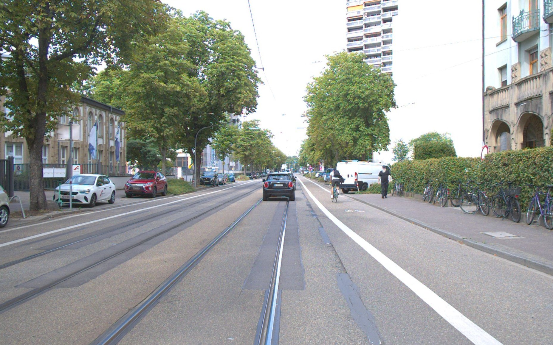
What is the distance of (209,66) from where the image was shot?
42.5 meters

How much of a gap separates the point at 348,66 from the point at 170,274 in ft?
132

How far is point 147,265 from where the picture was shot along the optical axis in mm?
8036

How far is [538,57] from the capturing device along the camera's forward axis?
2338 cm

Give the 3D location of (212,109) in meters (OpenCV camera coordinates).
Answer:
(-6.01, -5.71, 45.36)

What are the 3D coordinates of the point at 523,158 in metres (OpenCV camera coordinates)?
(6.90, -0.37, 13.38)

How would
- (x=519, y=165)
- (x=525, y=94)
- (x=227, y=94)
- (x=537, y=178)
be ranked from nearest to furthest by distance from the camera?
(x=537, y=178) → (x=519, y=165) → (x=525, y=94) → (x=227, y=94)

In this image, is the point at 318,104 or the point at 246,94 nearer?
the point at 246,94

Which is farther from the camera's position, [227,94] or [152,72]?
[227,94]

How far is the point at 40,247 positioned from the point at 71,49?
9.14 m

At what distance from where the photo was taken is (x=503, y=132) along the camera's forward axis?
28707mm

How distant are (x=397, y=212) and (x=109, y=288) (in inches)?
508

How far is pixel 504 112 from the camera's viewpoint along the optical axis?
23.4 metres

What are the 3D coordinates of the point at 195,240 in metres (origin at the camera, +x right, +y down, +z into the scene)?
(-1.83, 1.46, 10.86)

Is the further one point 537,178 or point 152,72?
point 152,72

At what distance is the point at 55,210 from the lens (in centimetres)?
1929

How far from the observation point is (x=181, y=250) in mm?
9469

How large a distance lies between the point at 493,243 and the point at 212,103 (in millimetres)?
35712

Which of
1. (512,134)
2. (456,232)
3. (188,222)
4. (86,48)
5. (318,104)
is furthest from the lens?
(318,104)

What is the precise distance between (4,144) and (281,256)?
33.8 m

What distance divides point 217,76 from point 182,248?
36420 millimetres

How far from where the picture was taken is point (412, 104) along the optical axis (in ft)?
193

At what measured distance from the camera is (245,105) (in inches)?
1856
